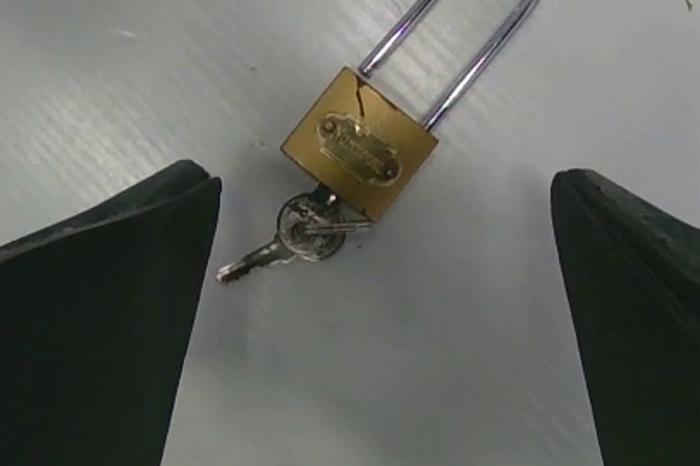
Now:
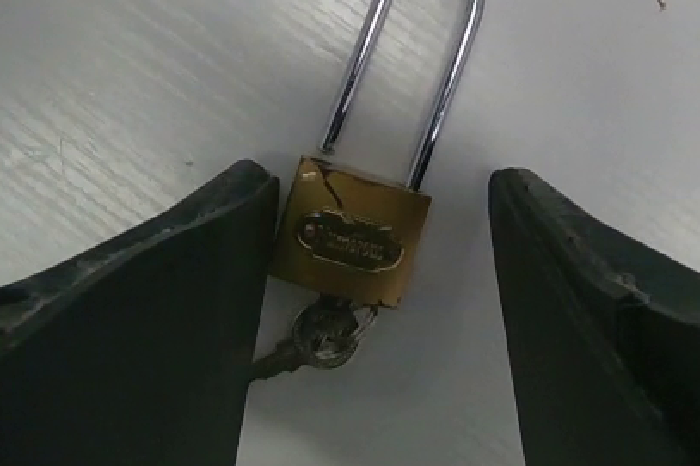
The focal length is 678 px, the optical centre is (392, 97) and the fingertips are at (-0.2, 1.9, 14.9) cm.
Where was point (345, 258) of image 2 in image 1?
[349, 160]
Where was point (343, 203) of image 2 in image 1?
[365, 115]
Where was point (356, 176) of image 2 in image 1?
[385, 96]
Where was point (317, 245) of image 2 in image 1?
[330, 139]
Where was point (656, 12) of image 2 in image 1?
[683, 12]
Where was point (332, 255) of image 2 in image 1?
[339, 153]
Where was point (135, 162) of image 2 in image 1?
[199, 68]
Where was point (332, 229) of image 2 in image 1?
[348, 132]
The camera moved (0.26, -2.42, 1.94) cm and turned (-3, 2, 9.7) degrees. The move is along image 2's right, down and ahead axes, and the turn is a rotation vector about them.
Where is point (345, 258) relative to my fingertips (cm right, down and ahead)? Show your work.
Same point in image 1: (349, 160)
Lens distortion: small
Corrected for the turn = (349, 160) rotated by (3, -2, -9.7) degrees = (334, 133)
Parallax in y = 133 − 258 = -125 px
Pixels from centre = 133 − 97 = 36 px
Depth = (focal length × move down − pixels from centre × move ahead) / parallax = (678 × (-2.42) − 36 × 1.94) / (-125) = (-1640.76 − 69.84) / (-125) = -1710.6 / (-125) = 13.7 cm
Right of the camera = (x − centre x) × depth / focal length = (345 − 392) × 13.7 / 678 = -0.9 cm
Down from the camera = (y − centre y) × depth / focal length = (258 − 97) × 13.7 / 678 = 3.3 cm
Offset = (right, down, depth) − fingertips = (-0.9, 3.3, 13.7) − (-0.2, 1.9, 14.9) = (-0.7, 1.4, -1.2) cm
Would closing now pinch that exact spot? yes
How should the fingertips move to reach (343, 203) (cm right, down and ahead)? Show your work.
Same point in image 1: (365, 115)
Lens distortion: small
Corrected for the turn = (365, 115) rotated by (3, -2, -9.7) degrees = (342, 86)
Parallax in y = 86 − 203 = -117 px
Pixels from centre = 86 − 97 = -11 px
Depth = (focal length × move down − pixels from centre × move ahead) / parallax = (678 × (-2.42) − (-11) × 1.94) / (-117) = (-1640.76 − (-21.34)) / (-117) = -1619.42 / (-117) = 13.8 cm
Right of the camera = (x − centre x) × depth / focal length = (343 − 392) × 13.8 / 678 = -1.0 cm
Down from the camera = (y − centre y) × depth / focal length = (203 − 97) × 13.8 / 678 = 2.2 cm
Offset = (right, down, depth) − fingertips = (-1.0, 2.2, 13.8) − (-0.2, 1.9, 14.9) = (-0.8, 0.3, -1.1) cm
Would closing now pinch that exact spot? yes
